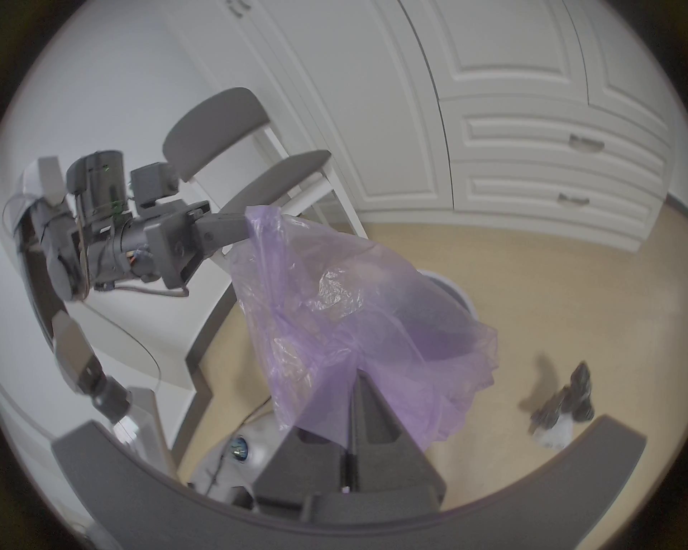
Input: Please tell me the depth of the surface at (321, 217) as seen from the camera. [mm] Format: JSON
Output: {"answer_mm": 867}
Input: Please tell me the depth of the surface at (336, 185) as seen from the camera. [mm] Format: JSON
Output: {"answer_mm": 440}
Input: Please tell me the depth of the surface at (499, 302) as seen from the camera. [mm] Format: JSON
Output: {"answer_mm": 417}
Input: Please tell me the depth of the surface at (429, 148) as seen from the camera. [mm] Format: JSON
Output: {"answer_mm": 451}
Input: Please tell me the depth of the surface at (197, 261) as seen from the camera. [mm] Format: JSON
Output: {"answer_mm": 130}
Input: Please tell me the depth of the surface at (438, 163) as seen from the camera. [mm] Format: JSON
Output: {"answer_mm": 477}
